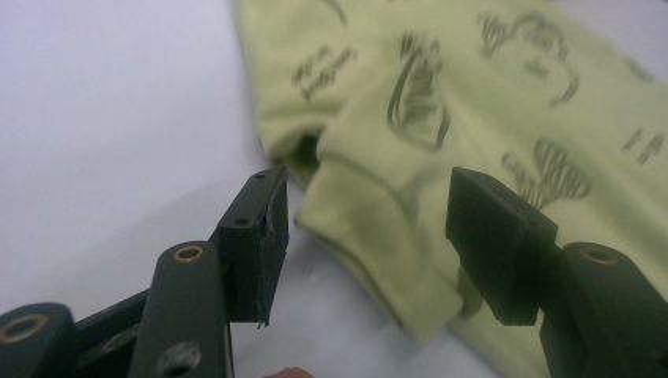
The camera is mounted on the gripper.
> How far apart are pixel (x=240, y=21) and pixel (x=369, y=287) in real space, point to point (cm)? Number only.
14.5
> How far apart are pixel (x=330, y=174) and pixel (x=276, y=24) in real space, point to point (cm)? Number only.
10.1
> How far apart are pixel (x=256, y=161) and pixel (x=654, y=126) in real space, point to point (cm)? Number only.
23.2
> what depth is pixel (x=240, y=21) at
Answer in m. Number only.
0.170
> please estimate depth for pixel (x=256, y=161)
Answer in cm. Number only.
13.6
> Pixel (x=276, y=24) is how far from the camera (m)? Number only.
0.166
